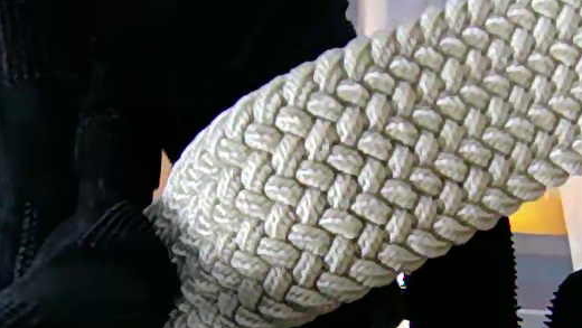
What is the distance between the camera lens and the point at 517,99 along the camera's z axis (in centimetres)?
9.1

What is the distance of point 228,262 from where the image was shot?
0.092 metres

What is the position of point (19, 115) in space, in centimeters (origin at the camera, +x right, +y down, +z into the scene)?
(-5.0, -0.8, 11.7)

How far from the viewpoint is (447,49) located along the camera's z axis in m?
0.093

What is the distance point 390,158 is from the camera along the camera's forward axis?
9.0 centimetres

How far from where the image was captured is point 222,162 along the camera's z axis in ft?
0.303

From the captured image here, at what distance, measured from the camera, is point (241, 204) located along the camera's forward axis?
91 mm

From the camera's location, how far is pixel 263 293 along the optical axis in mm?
91

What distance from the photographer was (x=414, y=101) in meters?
0.091

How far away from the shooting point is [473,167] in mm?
90

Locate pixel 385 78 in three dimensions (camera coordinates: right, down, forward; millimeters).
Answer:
(14, -12, 91)
